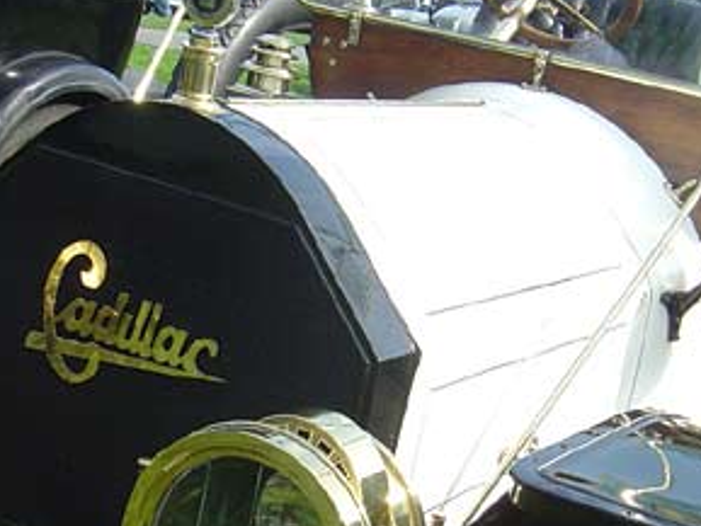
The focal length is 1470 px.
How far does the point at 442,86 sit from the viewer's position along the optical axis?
9.90 ft

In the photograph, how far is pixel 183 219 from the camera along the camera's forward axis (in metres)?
1.94

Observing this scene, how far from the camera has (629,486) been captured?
68.3 inches

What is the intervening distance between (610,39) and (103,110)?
1334 millimetres

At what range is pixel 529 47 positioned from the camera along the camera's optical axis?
3.05 metres

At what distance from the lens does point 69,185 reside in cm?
203

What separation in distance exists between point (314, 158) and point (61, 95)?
3.27 metres

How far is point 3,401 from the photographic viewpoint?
6.91ft

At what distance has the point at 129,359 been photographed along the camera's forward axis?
1.98 meters

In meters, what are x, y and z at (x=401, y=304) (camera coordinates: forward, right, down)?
(1.94, 0.07, 0.05)

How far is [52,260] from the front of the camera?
6.70ft

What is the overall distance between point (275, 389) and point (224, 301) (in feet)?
0.44

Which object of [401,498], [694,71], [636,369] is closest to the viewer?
[401,498]

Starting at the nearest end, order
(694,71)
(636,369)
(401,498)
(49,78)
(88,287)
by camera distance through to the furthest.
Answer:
(401,498)
(88,287)
(636,369)
(694,71)
(49,78)

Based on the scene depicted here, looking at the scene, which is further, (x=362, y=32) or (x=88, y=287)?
(x=362, y=32)

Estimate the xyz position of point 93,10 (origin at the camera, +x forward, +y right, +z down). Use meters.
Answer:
(5.43, -0.94, -0.92)

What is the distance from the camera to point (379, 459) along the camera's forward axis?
166 centimetres

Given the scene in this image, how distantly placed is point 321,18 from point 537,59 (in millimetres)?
553

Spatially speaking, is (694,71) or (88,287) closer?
(88,287)

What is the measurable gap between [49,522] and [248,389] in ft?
1.30

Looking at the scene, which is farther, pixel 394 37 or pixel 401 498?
pixel 394 37

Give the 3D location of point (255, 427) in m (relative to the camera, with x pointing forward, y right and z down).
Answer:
(1.66, -0.11, 0.19)

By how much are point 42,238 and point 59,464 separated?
32cm
